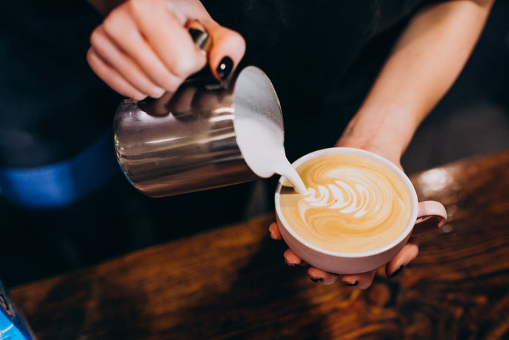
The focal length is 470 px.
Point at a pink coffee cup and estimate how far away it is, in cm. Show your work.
Location: (365, 259)
Edge pixels: (283, 238), (445, 210)
Size in the image = sqrt((445 - 283)^2 + (238 - 210)^2) = 164 px
True size ≈ 11.8 cm
Distance = focal length * true size / size in the image = 470 * 11.8 / 164 = 33.8 cm
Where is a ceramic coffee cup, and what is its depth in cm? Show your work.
Location: (348, 202)
Edge pixels: (276, 208), (446, 213)
Size in the image = sqrt((446 - 276)^2 + (213 - 208)^2) = 170 px
True size ≈ 13.2 cm
Distance = focal length * true size / size in the image = 470 * 13.2 / 170 = 36.5 cm
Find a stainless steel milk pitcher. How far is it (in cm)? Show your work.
Location: (191, 135)
Edge pixels: (121, 167), (276, 94)
Size in the image = sqrt((276 - 121)^2 + (167 - 94)^2) = 171 px
True size ≈ 11.4 cm
Distance = focal length * true size / size in the image = 470 * 11.4 / 171 = 31.3 cm
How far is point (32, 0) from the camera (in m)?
0.43
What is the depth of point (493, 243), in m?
0.44
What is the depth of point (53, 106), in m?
0.46
